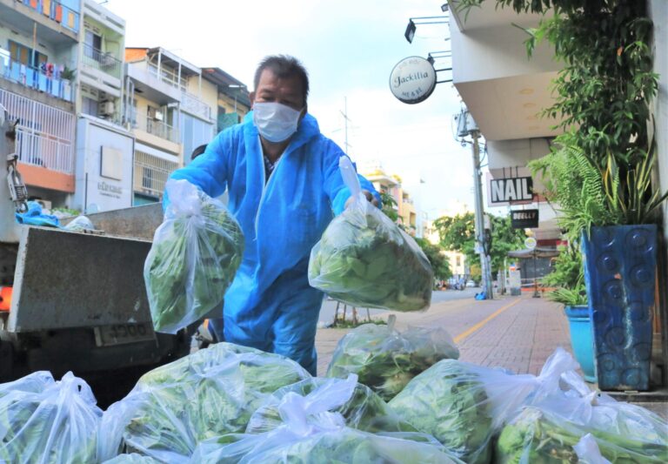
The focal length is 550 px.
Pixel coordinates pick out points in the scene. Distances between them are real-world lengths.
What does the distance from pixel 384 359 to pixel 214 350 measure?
1.54 feet

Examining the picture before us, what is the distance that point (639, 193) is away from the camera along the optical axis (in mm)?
4324

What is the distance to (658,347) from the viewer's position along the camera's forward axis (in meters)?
4.52

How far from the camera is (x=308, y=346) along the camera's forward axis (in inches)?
85.4

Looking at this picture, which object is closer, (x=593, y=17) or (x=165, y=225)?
(x=165, y=225)

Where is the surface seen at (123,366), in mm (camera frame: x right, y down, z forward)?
(-1503, 954, 3947)

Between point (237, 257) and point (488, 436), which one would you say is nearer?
point (488, 436)

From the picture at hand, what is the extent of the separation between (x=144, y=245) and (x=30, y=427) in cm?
267

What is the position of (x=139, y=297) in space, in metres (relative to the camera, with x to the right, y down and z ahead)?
(-1.34, 0.45, 3.82)

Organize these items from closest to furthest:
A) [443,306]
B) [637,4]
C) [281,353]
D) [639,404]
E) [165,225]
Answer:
[165,225] → [281,353] → [639,404] → [637,4] → [443,306]

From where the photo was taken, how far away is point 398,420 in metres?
1.21

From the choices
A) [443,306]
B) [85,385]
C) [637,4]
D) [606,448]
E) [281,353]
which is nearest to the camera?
[606,448]

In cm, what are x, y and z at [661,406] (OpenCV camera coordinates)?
(231, 122, 390)

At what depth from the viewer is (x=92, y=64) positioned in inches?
899

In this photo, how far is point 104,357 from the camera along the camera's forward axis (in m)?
3.74

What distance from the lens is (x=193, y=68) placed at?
3016 cm

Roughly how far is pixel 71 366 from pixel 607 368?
152 inches

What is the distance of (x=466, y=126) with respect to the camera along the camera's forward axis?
21422 millimetres

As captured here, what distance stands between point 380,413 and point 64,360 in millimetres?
2939

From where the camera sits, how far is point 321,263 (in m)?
1.63

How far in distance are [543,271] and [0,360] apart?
36.7 m

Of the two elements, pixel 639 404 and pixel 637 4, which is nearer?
pixel 639 404

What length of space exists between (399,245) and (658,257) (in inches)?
139
